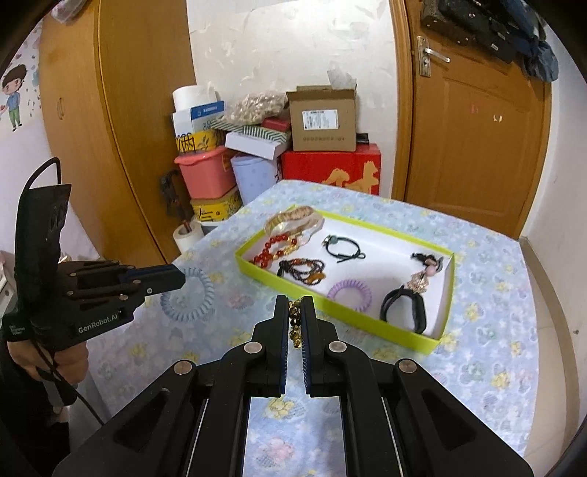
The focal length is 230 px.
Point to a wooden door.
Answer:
(473, 121)

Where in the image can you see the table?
(495, 330)

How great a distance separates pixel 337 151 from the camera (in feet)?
2.640

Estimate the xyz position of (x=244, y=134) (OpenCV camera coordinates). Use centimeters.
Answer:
(-18.0, -42.0, 76.8)

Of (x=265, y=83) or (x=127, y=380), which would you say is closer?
(x=127, y=380)

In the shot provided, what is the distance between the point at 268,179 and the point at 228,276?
621 mm

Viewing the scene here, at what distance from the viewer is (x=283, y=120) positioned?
769 mm

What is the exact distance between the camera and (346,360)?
0.234ft

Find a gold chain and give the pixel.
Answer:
[294, 323]

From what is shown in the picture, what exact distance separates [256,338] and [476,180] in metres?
1.195

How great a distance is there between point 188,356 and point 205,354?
2.2cm

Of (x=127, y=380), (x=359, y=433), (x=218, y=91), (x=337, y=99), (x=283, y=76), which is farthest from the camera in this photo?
(x=218, y=91)

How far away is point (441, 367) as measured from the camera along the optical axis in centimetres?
17.8

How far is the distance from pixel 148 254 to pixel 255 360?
101.0 cm

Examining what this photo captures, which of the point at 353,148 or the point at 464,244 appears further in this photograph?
the point at 353,148

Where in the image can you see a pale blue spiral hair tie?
(198, 305)

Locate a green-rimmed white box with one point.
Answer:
(330, 299)

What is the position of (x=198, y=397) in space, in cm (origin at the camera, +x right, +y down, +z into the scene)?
(-3.4, 5.4, 6.3)

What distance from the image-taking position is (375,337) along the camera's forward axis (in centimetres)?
22.4

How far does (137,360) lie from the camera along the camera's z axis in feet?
0.702

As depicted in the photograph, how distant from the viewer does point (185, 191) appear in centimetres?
95.1

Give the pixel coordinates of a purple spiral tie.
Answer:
(349, 288)

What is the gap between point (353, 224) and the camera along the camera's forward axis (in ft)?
1.140
